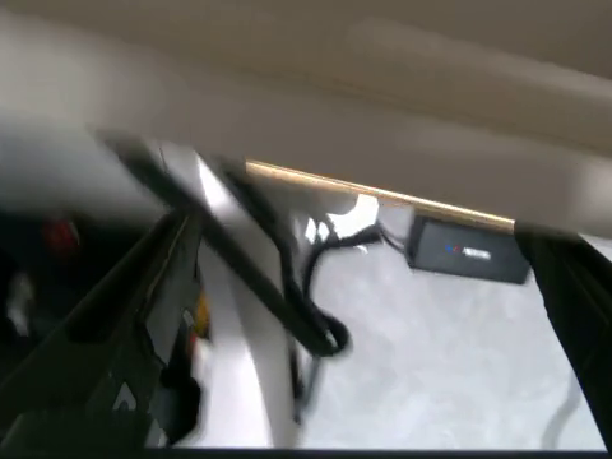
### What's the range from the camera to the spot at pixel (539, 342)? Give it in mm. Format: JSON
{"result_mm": 758}

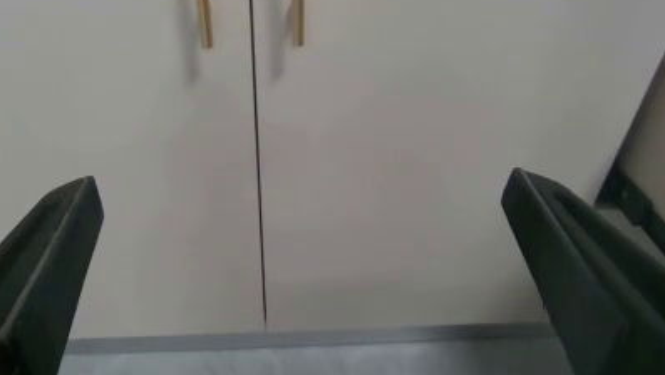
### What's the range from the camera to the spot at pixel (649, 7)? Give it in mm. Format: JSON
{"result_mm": 564}

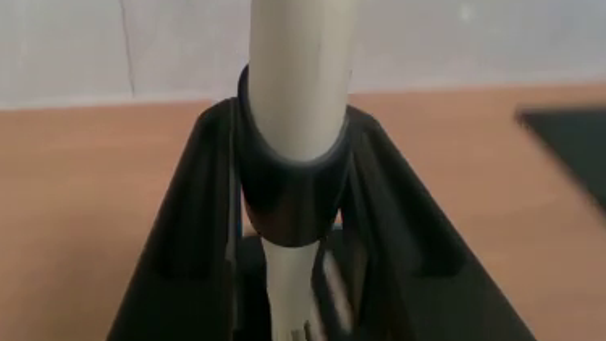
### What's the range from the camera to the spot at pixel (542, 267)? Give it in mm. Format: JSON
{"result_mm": 576}

